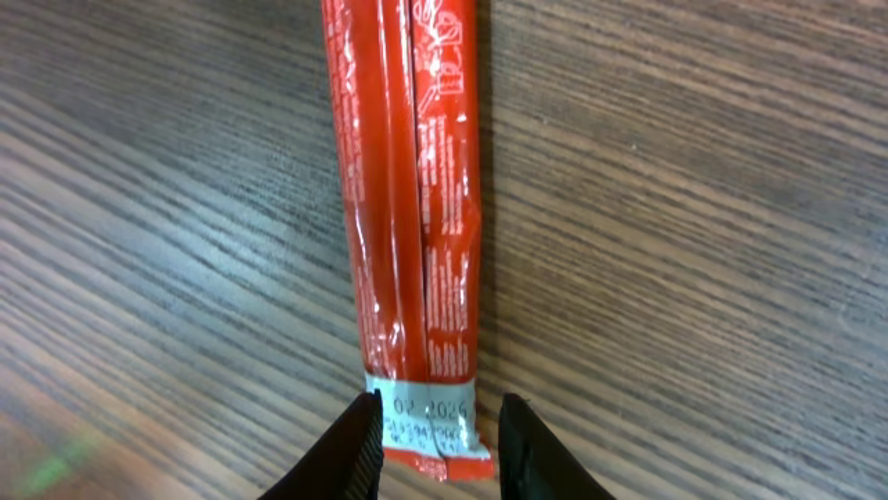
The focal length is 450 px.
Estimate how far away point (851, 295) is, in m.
0.081
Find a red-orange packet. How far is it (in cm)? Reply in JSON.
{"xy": [398, 40], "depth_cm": 8.2}
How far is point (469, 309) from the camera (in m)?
0.094
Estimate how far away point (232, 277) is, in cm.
12.5
